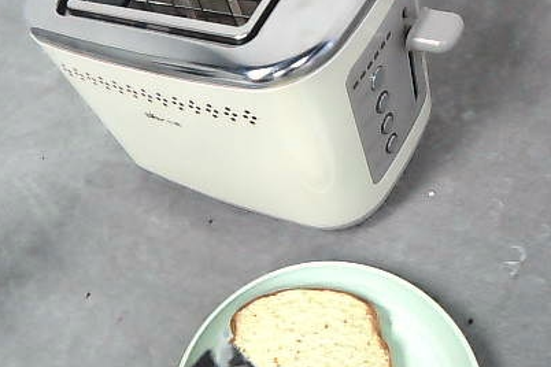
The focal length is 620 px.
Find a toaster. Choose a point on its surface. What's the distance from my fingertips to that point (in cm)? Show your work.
Where the fingertips would meet: pixel (222, 365), depth ≈ 13.4 cm
Toaster: pixel (265, 89), depth ≈ 33.2 cm
Forward = object depth - fingertip depth = 33.2 - 13.4 = 19.8 cm
Right of the fingertips ≈ 2.3 cm
Down from the fingertips ≈ -11.0 cm
Straight-line distance = √(forward² + right² + down²) = √(19.8² + 2.3² + (-11.0)²) = 22.8 cm
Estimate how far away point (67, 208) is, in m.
0.589
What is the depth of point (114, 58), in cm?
38.5
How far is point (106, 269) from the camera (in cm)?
53.6
